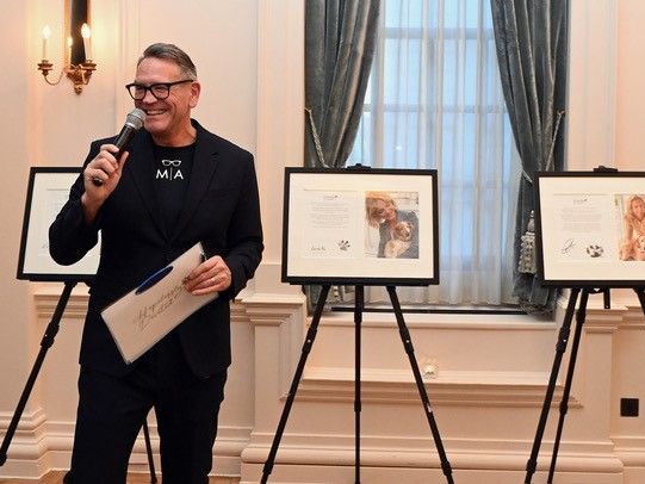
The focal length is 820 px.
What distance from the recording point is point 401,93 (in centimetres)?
418

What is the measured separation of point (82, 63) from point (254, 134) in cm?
91

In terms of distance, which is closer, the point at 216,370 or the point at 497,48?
the point at 216,370

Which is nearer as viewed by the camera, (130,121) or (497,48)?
(130,121)

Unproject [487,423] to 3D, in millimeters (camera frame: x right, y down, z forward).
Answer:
(804, 889, 4010)

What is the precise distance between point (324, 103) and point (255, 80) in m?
0.37

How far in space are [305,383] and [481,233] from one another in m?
1.17

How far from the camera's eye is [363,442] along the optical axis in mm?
4031

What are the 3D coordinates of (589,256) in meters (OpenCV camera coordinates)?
(1.06, 0.06, 3.27)

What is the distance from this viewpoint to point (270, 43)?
13.1 feet

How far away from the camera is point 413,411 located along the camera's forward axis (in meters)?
4.02

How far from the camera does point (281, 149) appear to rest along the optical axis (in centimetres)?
401

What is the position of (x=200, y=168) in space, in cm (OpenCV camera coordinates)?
(-36, -22, 245)

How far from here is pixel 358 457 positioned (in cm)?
368

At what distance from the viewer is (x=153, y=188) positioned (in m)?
2.40

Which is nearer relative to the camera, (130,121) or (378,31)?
(130,121)

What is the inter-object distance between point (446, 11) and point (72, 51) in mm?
1879

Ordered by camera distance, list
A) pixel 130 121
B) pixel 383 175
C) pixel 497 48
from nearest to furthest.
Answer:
pixel 130 121, pixel 383 175, pixel 497 48

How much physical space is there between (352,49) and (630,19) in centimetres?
134

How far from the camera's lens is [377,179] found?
135 inches

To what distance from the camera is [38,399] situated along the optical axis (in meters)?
4.18

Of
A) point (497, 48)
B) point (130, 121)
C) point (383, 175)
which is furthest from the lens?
point (497, 48)

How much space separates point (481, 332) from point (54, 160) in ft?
7.58
